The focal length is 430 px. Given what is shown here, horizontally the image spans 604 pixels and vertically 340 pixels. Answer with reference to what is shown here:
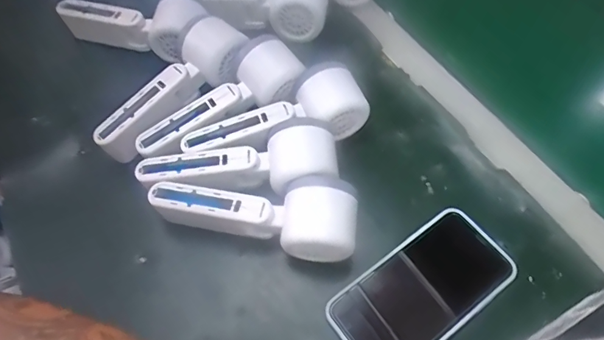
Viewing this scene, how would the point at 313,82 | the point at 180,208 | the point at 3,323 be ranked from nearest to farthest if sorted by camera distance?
the point at 3,323 < the point at 180,208 < the point at 313,82

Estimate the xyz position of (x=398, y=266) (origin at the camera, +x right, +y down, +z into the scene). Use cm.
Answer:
(7.8, 7.8, 34.5)

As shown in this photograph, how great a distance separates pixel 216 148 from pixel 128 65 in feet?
0.653

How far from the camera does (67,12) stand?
16.25 inches

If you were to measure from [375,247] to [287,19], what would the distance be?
244mm

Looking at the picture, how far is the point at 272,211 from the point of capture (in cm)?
33.5

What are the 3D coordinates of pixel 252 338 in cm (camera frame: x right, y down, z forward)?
(-3.7, 12.7, 32.1)

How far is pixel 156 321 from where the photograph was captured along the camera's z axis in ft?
1.108

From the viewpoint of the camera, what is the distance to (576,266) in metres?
0.337

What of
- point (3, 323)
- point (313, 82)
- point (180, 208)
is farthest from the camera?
point (313, 82)

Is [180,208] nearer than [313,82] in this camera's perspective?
Yes

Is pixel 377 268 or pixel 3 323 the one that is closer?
pixel 3 323

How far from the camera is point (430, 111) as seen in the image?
419 mm

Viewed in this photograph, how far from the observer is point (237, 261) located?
35.1 cm

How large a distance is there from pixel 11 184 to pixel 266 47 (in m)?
0.269

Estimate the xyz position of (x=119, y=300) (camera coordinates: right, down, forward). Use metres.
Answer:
(-0.153, 0.109, 0.358)

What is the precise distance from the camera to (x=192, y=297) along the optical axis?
338 millimetres

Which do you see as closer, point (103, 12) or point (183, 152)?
point (183, 152)

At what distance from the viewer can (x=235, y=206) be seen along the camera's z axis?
33.2 cm

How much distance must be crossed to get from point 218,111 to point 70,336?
0.202 metres

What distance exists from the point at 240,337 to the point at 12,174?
26.1 centimetres

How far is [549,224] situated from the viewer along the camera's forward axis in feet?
1.165

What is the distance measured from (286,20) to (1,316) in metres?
0.343
